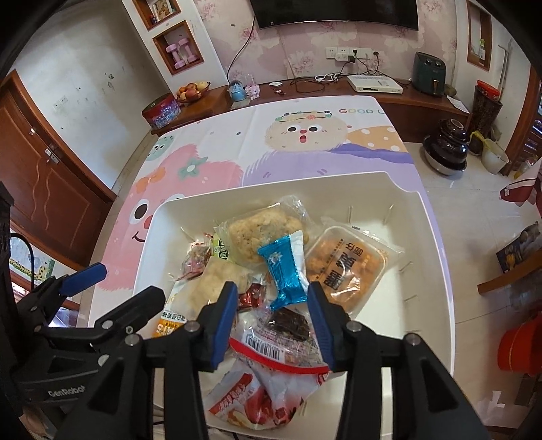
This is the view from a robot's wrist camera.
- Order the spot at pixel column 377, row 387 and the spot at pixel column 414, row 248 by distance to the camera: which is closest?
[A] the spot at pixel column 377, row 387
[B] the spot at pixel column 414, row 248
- [A] the spot at pixel column 377, row 387
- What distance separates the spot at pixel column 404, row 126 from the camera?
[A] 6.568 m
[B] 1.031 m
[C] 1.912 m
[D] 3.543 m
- [B] 1.031 m
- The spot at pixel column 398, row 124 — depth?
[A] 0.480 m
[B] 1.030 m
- [B] 1.030 m
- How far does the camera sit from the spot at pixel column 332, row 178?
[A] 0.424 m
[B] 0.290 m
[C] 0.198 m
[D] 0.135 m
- [C] 0.198 m
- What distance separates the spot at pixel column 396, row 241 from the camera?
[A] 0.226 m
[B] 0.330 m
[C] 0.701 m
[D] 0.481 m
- [A] 0.226 m
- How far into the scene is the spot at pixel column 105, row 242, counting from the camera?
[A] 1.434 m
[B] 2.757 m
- [A] 1.434 m
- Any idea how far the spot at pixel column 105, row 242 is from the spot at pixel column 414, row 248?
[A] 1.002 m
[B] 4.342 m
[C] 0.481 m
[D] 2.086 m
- [D] 2.086 m
